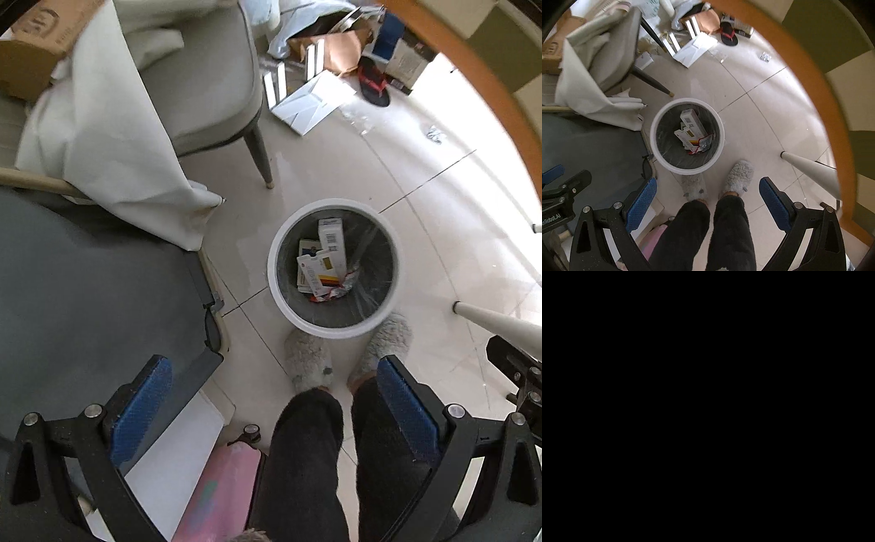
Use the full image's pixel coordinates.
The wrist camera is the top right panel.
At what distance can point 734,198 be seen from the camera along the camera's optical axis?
0.510m

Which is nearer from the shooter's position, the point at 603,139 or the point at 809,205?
the point at 603,139

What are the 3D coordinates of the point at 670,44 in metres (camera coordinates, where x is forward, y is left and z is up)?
(0.540, 0.201, 0.526)

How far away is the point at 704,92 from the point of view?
2.115 ft

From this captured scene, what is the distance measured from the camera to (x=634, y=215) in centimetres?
6.2

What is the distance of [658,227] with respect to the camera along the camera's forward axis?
0.595 m

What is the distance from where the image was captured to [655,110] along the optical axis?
0.680 meters

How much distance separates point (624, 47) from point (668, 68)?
0.454 m

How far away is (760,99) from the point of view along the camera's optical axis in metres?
0.615

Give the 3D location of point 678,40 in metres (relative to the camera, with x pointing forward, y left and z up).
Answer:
(0.631, 0.189, 0.650)

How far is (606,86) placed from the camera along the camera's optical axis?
27.6 centimetres

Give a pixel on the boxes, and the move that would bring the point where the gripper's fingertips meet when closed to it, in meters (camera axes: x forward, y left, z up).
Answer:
[690,126], offset (0.361, 0.067, 0.092)

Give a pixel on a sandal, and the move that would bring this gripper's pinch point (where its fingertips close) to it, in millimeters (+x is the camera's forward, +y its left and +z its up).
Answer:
[729,35], offset (438, -131, 662)

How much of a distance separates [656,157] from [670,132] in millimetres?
136

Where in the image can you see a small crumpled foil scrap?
(766, 56)

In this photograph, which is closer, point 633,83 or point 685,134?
point 685,134

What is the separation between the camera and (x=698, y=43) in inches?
23.49

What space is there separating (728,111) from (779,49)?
559mm

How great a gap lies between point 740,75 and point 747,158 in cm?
44.4
